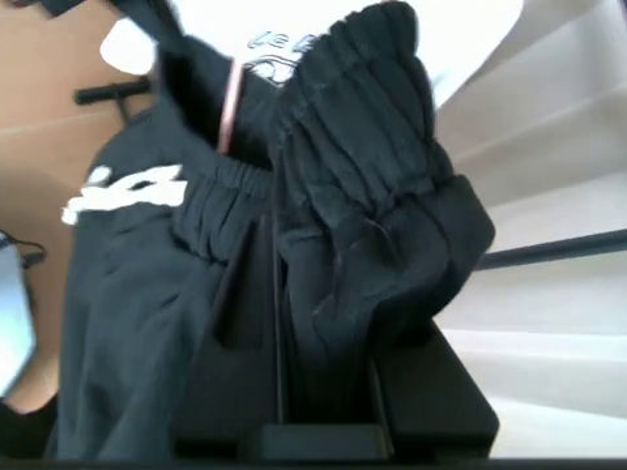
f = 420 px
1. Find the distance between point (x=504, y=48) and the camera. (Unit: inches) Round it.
25
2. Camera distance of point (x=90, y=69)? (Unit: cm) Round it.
127
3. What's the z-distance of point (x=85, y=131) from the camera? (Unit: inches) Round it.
48
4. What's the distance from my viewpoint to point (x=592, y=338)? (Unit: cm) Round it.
71
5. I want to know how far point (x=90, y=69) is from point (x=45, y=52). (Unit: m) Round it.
0.13
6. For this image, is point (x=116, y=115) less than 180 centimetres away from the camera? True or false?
True
